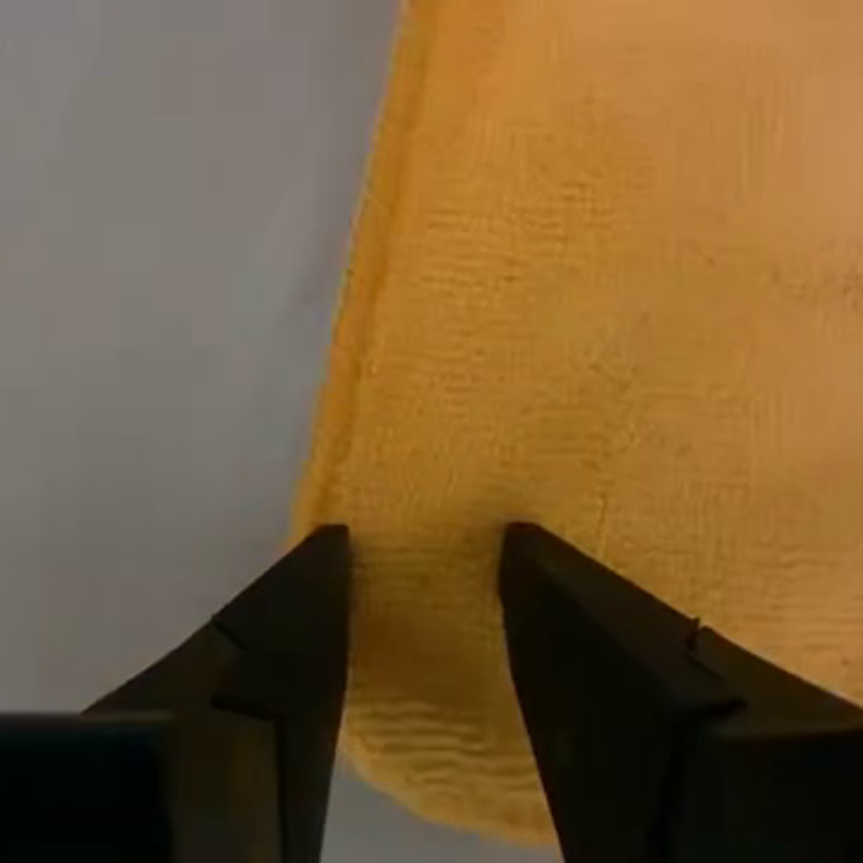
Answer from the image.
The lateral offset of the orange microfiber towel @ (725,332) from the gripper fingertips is 0.043 m right.
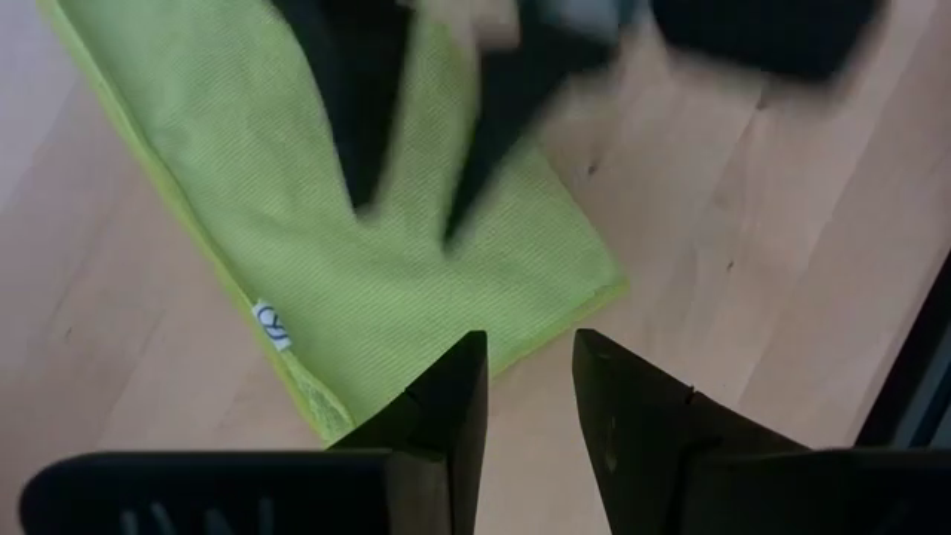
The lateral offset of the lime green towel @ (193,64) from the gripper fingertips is 0.142 m left.
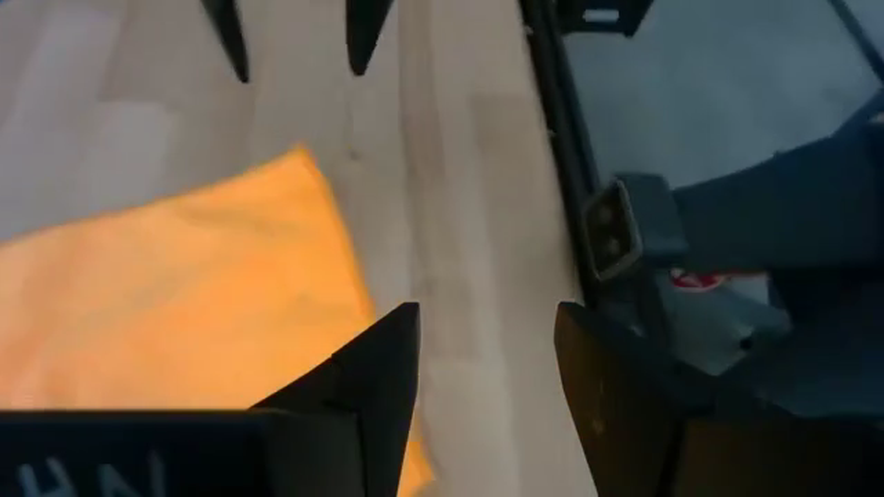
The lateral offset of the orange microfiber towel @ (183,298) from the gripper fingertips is 0.147 m left.
